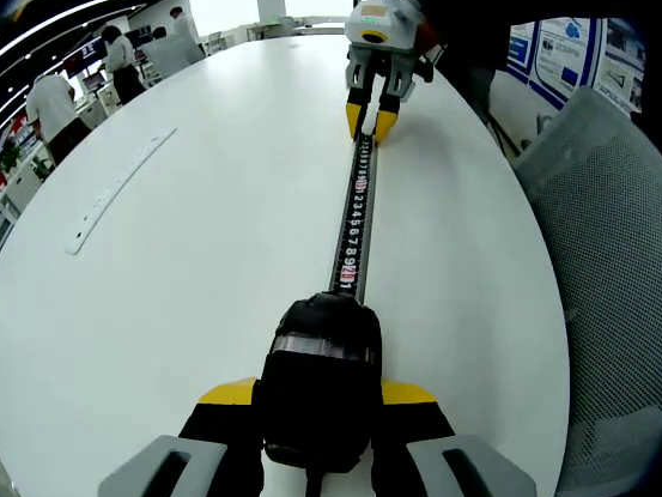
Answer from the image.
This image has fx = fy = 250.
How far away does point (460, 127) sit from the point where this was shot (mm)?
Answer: around 349 millimetres
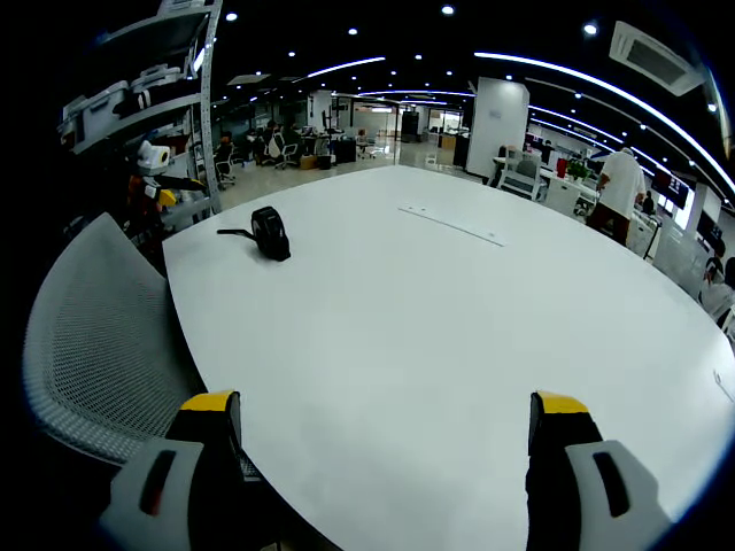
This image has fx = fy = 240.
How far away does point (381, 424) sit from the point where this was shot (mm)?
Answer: around 209 millimetres
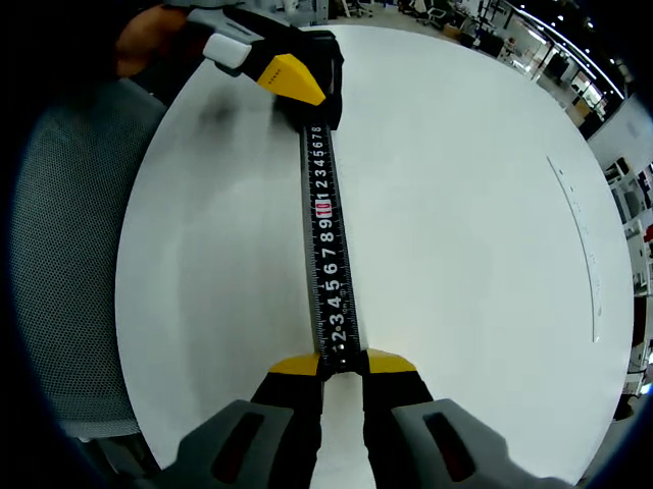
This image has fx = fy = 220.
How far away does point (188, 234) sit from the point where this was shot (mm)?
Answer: around 145 millimetres
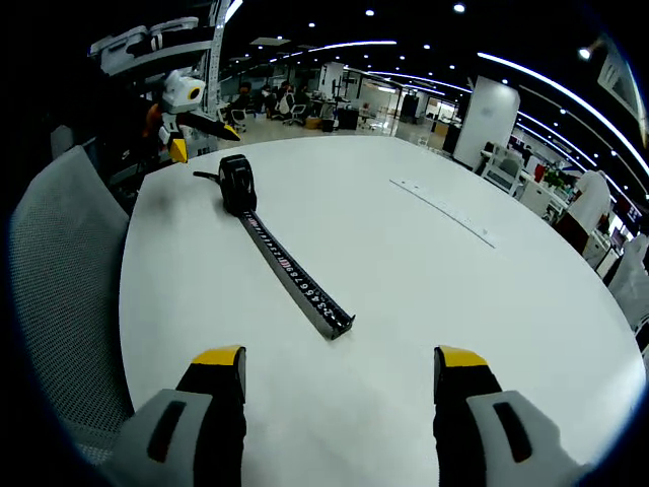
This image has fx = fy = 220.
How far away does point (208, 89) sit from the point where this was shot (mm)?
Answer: around 708 millimetres
